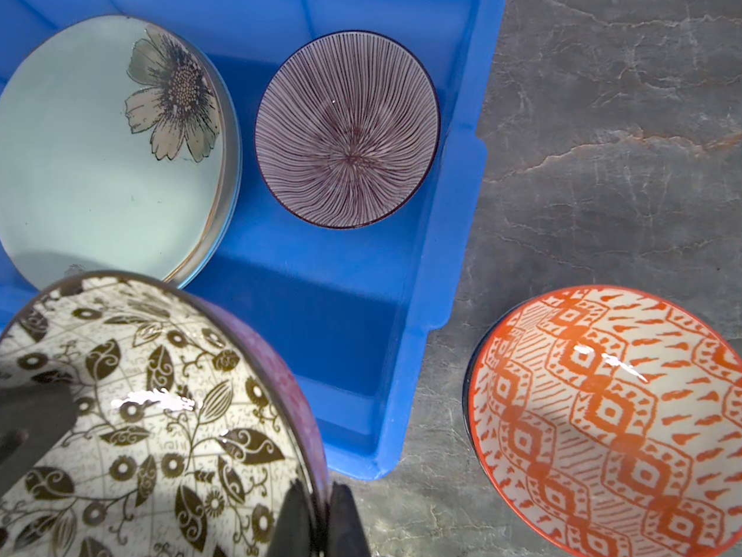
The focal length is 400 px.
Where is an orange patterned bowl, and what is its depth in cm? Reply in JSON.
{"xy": [623, 430], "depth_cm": 21.8}
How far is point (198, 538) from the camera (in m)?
0.14
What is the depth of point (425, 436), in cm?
28.7
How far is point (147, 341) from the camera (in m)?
0.14
